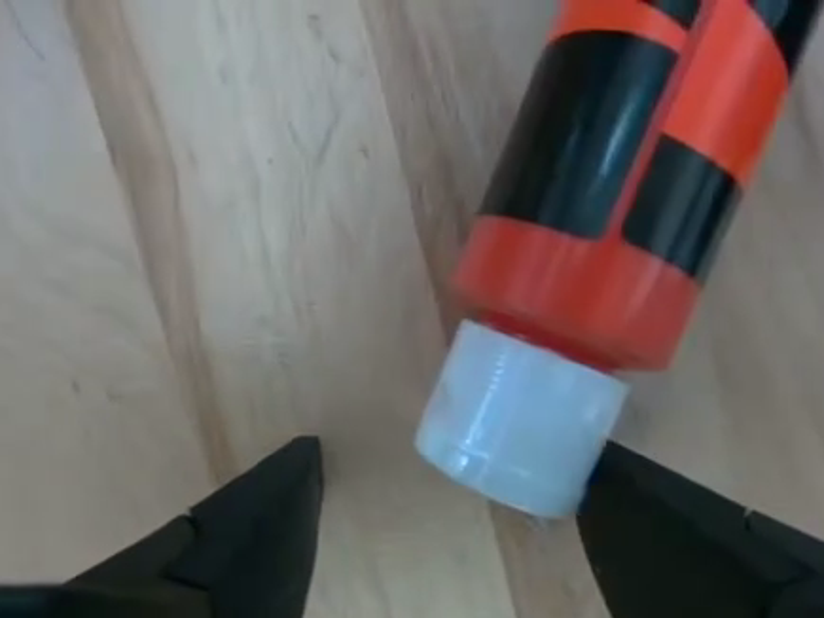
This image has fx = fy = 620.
Align with the orange-and-black paint bottle at column 667, row 72: left or right?
Right.
How far left or right of the fingertips is the white cap at column 523, row 408?
Roughly 0.8 centimetres to the right for the white cap at column 523, row 408.
